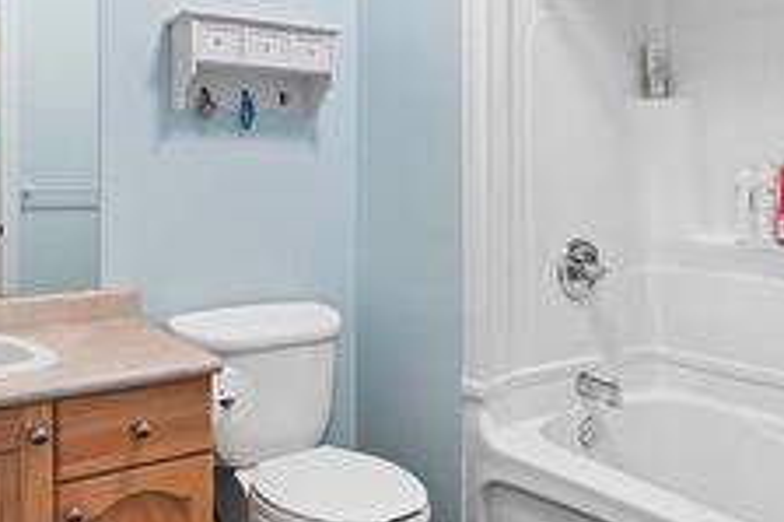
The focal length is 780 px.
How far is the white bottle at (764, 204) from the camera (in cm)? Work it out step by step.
Opposite edges: (764, 165), (760, 242)
Physical span ≈ 22.2 cm
Span in the image = √((764 − 760)² + (242 − 165)²) = 77 px
Depth = focal length × physical span ÷ span in the image = 780 × 22.2 ÷ 77 = 224.9 cm
